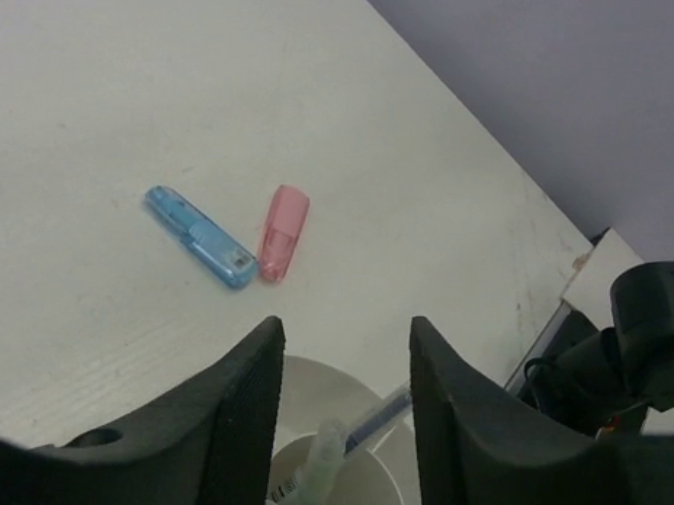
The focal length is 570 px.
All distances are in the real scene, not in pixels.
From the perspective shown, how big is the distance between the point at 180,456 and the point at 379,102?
559 mm

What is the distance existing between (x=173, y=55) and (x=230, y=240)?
0.190 m

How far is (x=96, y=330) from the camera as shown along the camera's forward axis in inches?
12.27

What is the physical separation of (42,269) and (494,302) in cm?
35.4

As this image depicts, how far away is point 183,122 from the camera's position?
43.3cm

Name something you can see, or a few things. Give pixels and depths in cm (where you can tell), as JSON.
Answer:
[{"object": "blue highlighter", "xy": [199, 235], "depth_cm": 36.7}, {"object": "pens", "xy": [317, 473]}]

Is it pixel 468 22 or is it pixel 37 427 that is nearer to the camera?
pixel 37 427

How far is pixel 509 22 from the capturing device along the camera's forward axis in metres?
0.672

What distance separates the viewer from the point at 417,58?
0.698 m

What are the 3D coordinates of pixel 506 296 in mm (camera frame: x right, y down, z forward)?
(156, 41, 512)

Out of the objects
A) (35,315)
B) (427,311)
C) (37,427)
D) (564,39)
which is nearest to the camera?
(37,427)

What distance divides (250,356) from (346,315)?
0.962ft

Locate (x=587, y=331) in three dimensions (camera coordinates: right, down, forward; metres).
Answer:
(0.241, 0.076, 0.528)

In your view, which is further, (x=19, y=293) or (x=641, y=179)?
(x=641, y=179)

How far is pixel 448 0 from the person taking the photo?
70.6 cm

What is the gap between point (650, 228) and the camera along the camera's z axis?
658mm

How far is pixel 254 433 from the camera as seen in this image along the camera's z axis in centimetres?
10.9

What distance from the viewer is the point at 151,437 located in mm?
72
